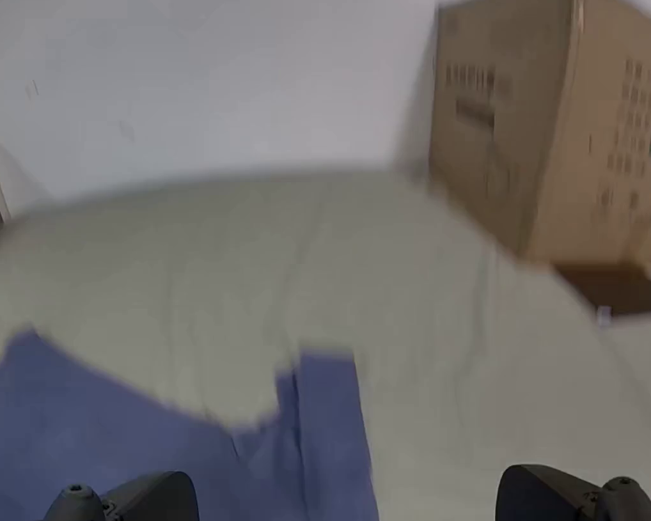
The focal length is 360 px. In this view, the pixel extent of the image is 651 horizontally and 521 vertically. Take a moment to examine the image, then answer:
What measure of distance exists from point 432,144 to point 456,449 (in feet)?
3.118

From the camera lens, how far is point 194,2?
823mm

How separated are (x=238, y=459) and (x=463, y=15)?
0.991 metres

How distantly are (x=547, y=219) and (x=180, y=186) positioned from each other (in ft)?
3.273

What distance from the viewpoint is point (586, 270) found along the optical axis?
0.599 meters

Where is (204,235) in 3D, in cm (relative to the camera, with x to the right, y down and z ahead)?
(-25.4, -5.6, 74.0)

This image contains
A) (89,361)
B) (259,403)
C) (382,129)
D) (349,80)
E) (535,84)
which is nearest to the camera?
(259,403)

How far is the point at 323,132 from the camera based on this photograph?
1.052 m

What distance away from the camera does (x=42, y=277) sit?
64.1 centimetres

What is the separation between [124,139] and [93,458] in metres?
0.983

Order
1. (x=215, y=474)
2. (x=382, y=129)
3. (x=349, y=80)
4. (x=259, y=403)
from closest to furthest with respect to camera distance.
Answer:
(x=215, y=474) → (x=259, y=403) → (x=349, y=80) → (x=382, y=129)

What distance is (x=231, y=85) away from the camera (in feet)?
3.150

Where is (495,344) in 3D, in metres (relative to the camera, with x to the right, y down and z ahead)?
(0.225, 0.107, 0.437)

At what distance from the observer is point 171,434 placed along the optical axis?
329mm

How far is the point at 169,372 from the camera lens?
0.410m

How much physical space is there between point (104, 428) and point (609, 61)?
0.862 meters

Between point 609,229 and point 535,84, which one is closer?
point 535,84

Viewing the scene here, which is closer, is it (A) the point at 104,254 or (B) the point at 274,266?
(B) the point at 274,266

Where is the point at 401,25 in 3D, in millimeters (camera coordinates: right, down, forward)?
(201, -683, 900)

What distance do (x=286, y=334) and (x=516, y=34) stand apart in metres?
0.658

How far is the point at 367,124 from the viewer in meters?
1.048

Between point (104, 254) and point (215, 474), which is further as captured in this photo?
point (104, 254)

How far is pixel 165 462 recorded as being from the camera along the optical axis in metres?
0.299
